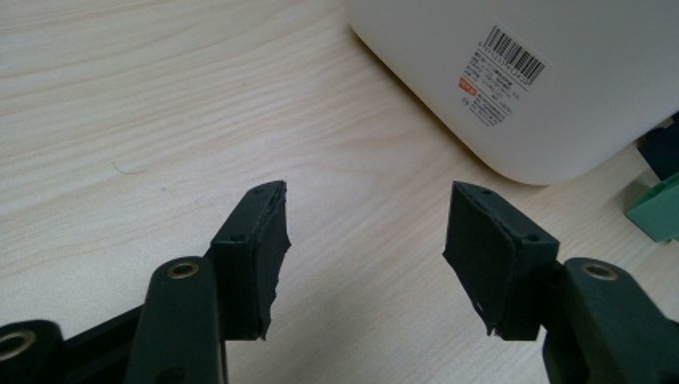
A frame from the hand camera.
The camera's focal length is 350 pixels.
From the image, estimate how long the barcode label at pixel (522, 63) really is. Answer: 2.3 centimetres
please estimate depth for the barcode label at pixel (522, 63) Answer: 12.5 centimetres
